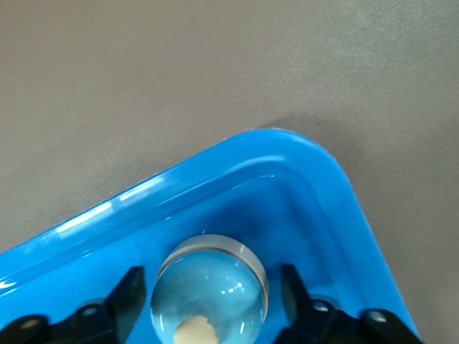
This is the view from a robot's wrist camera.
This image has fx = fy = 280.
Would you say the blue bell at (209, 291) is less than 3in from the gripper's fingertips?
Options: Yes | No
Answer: Yes
